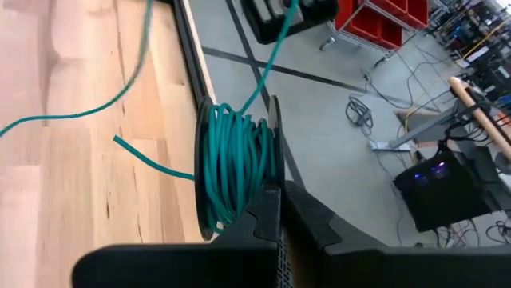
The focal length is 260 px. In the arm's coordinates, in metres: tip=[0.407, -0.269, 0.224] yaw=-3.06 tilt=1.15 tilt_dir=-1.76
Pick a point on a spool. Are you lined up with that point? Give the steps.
Spool: at (275, 127)
Going straight down, the gripper lands: below the picture
Error right in the picture ≈ -0.007 m
Error up in the picture ≈ 0.027 m
Picture right, in the arm's axes = (cos(yaw), sin(yaw)) = (cos(-3.06), sin(-3.06)) = (-0.997, -0.082)
Picture up, in the arm's axes = (-sin(yaw), cos(yaw)) = (0.082, -0.997)
Move = error right × picture right + error up × picture up = -0.007 × (-0.997, -0.082) + 0.027 × (0.082, -0.997) = (0.009, -0.026) m
New position = tip + move = (0.407, -0.269) + (0.009, -0.026) = (0.416, -0.295) m
Distance to move = √(0.009² + (-0.026)²) = 0.028 m
Lined up (within 0.02 m)? 0.028 ≥ 0.02, so no
